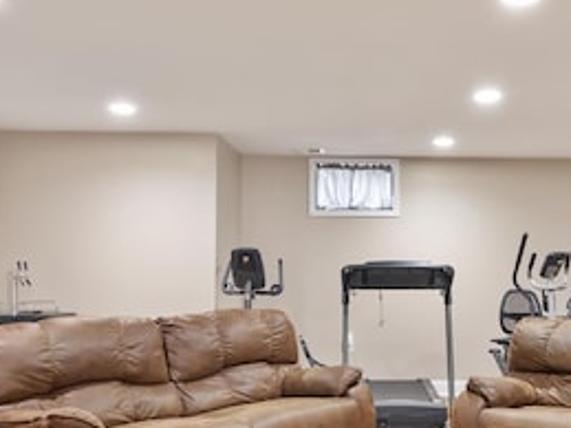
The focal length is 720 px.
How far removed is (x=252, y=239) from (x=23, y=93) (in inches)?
117

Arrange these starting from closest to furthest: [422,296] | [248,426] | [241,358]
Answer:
[248,426]
[241,358]
[422,296]

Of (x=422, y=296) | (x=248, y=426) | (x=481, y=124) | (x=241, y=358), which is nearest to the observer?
(x=248, y=426)

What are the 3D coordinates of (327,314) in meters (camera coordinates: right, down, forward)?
(0.47, 1.07, 7.56)

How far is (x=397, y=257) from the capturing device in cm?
752

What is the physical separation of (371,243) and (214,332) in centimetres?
328

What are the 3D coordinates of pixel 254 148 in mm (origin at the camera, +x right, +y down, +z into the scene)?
(-271, -635, 7385)

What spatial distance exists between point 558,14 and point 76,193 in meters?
4.69

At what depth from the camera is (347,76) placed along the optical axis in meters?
4.62

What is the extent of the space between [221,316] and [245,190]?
10.5 ft

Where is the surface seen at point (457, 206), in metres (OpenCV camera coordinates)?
(1.84, -0.08, 7.47)

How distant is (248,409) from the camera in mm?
4198

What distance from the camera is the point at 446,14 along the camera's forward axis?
11.3 feet

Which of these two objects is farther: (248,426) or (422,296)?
(422,296)

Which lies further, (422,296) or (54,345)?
(422,296)

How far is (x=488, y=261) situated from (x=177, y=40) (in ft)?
14.8

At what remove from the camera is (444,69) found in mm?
4340

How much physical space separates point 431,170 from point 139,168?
9.66ft

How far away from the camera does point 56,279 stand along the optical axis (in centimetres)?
671

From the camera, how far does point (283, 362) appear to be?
484cm

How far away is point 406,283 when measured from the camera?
18.7ft

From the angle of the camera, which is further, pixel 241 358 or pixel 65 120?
pixel 65 120

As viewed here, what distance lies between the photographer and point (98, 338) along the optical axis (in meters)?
4.16
